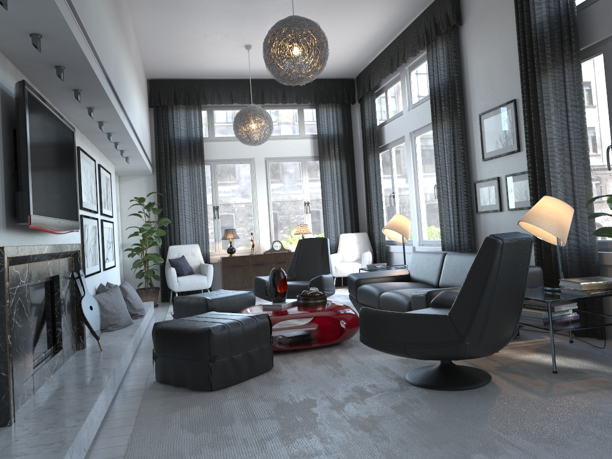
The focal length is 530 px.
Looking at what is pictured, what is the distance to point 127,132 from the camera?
474 centimetres

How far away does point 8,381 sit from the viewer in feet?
7.43

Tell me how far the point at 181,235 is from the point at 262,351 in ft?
15.4

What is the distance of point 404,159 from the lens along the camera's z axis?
283 inches

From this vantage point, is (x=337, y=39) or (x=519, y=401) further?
(x=337, y=39)

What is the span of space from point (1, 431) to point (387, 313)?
6.08 ft

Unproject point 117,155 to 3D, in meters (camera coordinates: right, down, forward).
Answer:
(-2.12, -0.59, 5.95)

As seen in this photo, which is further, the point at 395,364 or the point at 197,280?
the point at 197,280

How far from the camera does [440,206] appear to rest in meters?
5.91

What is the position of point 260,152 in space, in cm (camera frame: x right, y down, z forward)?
(-70, -87, 825)

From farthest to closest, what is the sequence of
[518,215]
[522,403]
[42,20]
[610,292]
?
[518,215], [610,292], [522,403], [42,20]

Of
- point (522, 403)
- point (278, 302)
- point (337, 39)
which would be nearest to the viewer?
point (522, 403)

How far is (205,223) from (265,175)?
1185mm

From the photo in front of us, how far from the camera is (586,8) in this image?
3.85 m

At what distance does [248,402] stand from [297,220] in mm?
5576

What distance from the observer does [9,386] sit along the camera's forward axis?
7.42 ft

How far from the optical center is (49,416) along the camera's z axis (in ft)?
7.70

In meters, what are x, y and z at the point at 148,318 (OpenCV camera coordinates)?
(-1.71, 1.19, 5.74)

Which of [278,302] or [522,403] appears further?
[278,302]

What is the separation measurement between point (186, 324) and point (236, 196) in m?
4.94

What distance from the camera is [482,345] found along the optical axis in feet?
8.83

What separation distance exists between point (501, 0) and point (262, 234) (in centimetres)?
477

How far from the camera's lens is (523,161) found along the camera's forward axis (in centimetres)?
459
